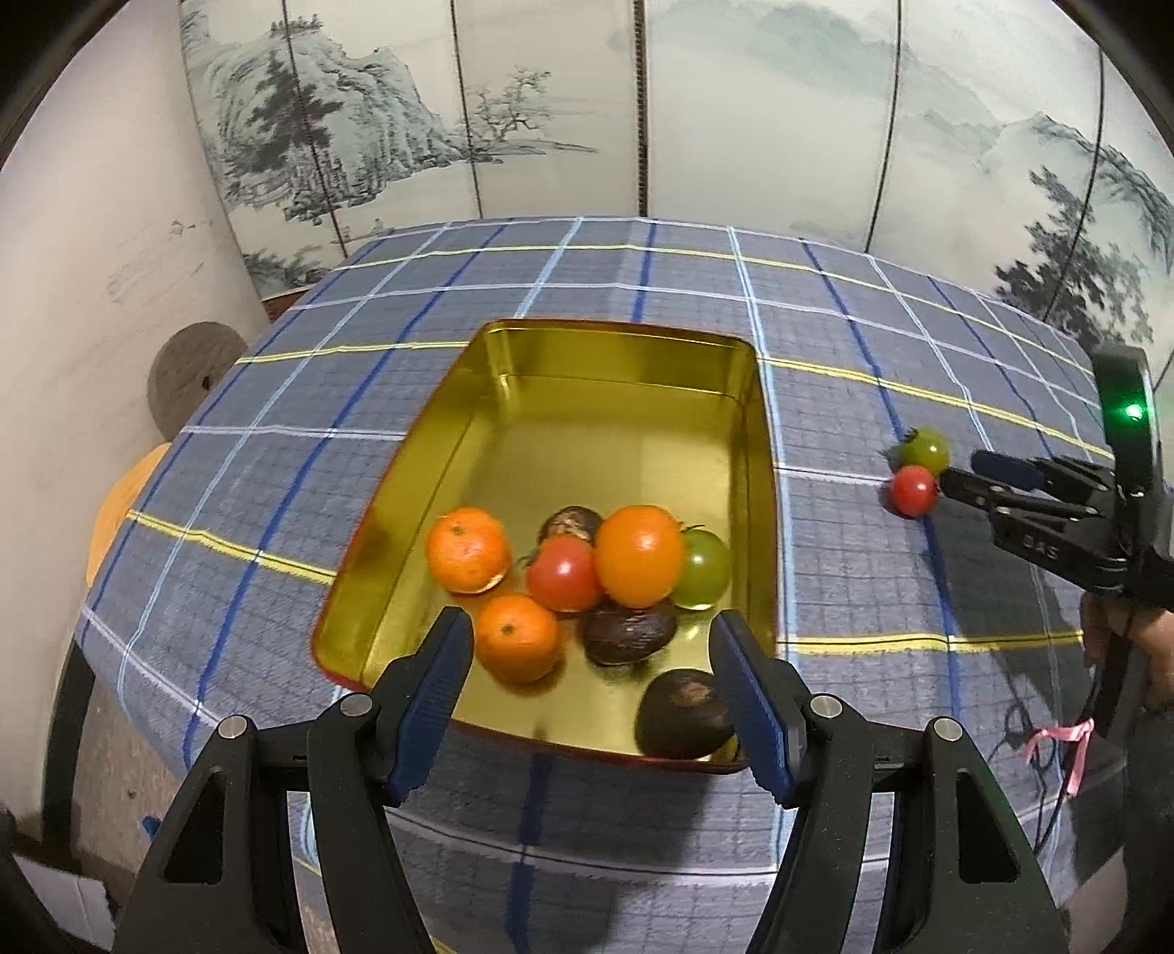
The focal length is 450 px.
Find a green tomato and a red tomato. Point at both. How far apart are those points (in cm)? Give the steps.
Green tomato: pixel (703, 581), depth: about 18.3 cm
Red tomato: pixel (560, 577), depth: about 18.0 cm
Difference across the image: about 6.0 cm
Depth difference = 18.3 - 18.0 = 0.3 cm
Distance = sqrt(difference across the image^2 + depth difference^2) = sqrt(6.0^2 + 0.3^2) = 6.0 cm
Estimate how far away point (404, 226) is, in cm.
105.4
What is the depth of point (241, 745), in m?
0.053
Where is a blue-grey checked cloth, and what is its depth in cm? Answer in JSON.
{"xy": [523, 853], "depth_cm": 13.8}
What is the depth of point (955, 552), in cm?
20.8
